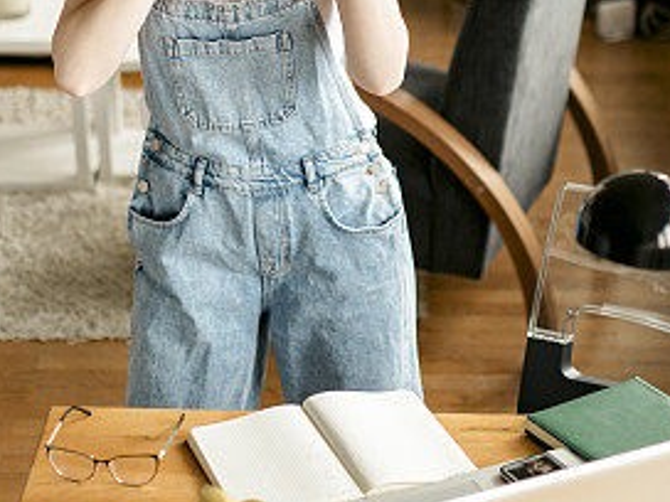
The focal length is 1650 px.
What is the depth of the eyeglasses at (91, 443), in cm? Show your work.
Opposite edges: (45, 433), (181, 442)
Real size ~ 14.2 cm
Size in the image = sqrt((181 - 45)**2 + (442 - 433)**2) = 136 px
Distance from the camera = focal length * real size / size in the image = 1650 * 14.2 / 136 = 172.3 cm
